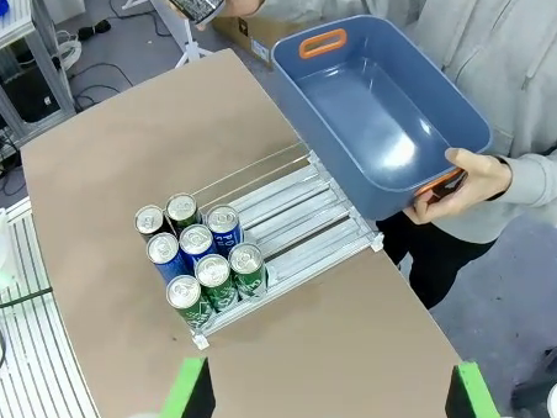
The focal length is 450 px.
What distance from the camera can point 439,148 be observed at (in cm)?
62.1

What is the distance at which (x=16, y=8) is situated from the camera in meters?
1.602

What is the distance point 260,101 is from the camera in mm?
1006

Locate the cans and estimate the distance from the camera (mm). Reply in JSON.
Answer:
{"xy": [201, 264], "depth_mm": 650}

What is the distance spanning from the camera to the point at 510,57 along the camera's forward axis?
0.537 metres

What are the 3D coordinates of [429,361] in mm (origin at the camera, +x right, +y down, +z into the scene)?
(256, 260, 695)

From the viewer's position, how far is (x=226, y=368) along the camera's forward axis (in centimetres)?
70.8

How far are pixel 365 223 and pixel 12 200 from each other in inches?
74.34

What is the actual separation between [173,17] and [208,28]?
0.956 feet

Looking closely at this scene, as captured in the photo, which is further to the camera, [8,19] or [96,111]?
[8,19]

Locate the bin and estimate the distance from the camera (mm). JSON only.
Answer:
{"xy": [378, 114], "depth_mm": 658}

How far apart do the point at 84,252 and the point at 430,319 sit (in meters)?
0.675

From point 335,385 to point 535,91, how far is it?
551mm

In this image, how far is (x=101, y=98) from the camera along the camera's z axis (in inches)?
90.04

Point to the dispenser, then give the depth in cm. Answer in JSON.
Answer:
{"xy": [300, 216], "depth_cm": 84.0}

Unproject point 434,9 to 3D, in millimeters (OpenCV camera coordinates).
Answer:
(239, -324, 628)

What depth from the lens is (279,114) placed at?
98.1 centimetres

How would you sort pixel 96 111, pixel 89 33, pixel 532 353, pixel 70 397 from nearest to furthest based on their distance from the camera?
pixel 70 397, pixel 96 111, pixel 532 353, pixel 89 33

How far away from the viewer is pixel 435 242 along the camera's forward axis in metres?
0.979

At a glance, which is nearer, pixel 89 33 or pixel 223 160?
pixel 223 160
